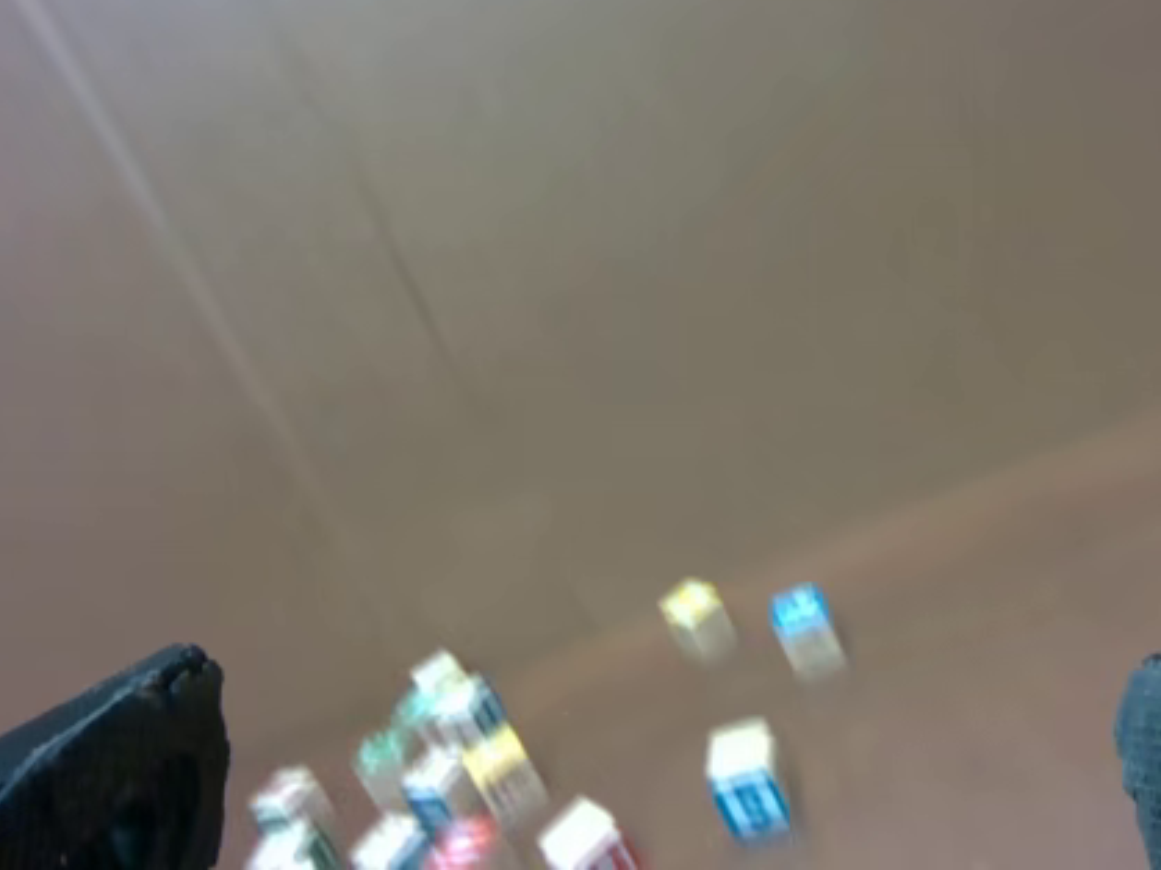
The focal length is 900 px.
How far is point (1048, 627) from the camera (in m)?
0.450
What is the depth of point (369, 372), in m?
0.627
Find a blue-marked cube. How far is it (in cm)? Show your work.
Pixel: (796, 610)
Opposite edges: (791, 591), (820, 675)
Span in the image = sqrt((820 - 791)^2 + (675 - 591)^2) = 89 px
Actual span ≈ 4.8 cm
Depth = focal length * actual span / span in the image = 900 * 4.8 / 89 = 48.5 cm
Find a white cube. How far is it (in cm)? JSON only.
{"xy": [580, 827], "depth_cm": 41.0}
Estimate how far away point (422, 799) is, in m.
0.503
